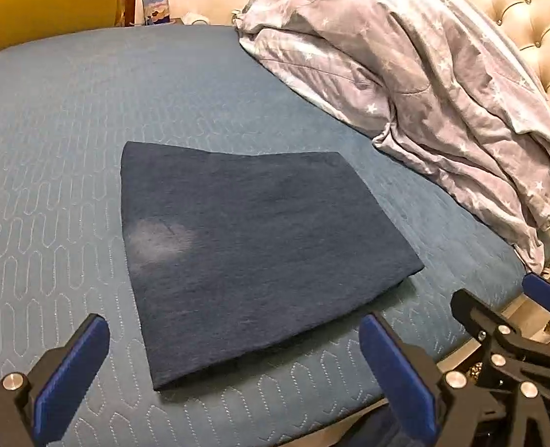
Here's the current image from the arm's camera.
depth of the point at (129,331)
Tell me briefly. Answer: The point at (129,331) lies at roughly 17.1 cm from the camera.
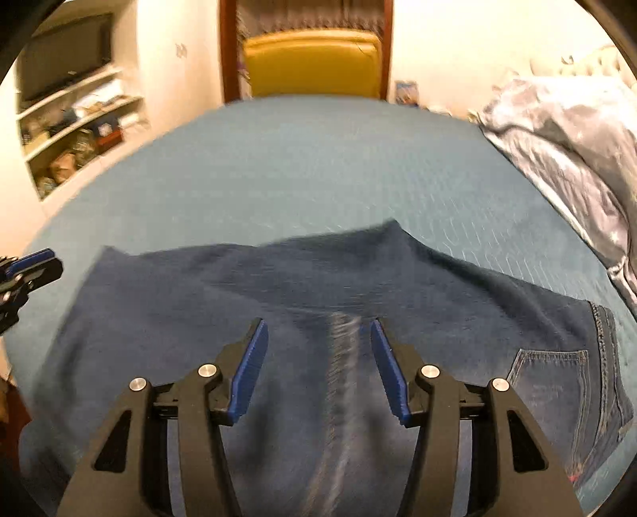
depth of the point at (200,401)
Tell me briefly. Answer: The point at (200,401) lies at roughly 6.0 cm from the camera.
